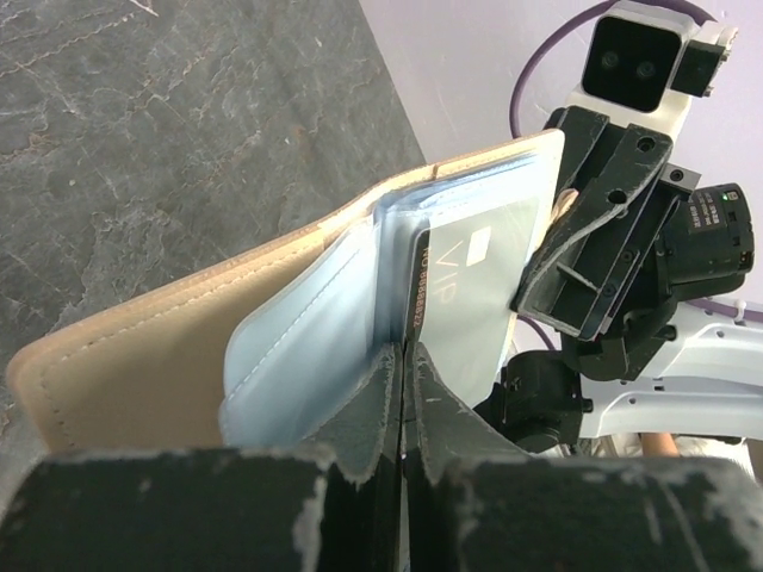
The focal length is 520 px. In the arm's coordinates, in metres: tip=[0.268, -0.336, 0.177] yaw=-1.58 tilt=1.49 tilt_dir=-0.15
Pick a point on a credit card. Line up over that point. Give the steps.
Credit card: at (478, 277)
Spot straight below the gripper: (74, 431)
Error right in the picture ≈ 0.008 m
Error up in the picture ≈ 0.023 m
Picture right, in the arm's axes = (cos(yaw), sin(yaw)) = (cos(-1.58), sin(-1.58)) = (-0.009, -1.000)
Picture up, in the arm's axes = (-sin(yaw), cos(yaw)) = (1.000, -0.009)
Move = error right × picture right + error up × picture up = 0.008 × (-0.009, -1.000) + 0.023 × (1.000, -0.009) = (0.023, -0.008) m
Target = tip + move = (0.268, -0.336) + (0.023, -0.008) = (0.291, -0.344) m
Length of the move = √(0.023² + (-0.008)²) = 0.024 m
Lined up before the move (within 0.02 m)? 0.024 ≥ 0.02, so no
